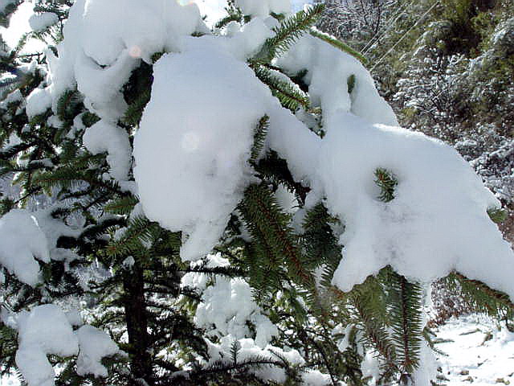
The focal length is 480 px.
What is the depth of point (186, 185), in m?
0.636
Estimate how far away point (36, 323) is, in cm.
85.7
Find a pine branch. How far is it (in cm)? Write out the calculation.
Location: (405, 320)
Opposite edges: (400, 275), (410, 373)
Size in pixels = √((410 - 400)² + (373 - 275)²) = 99 px
True size ≈ 12.0 cm
Distance = focal length × true size / size in pixels = 480 × 12.0 / 99 = 58.2 cm
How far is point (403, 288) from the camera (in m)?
0.582
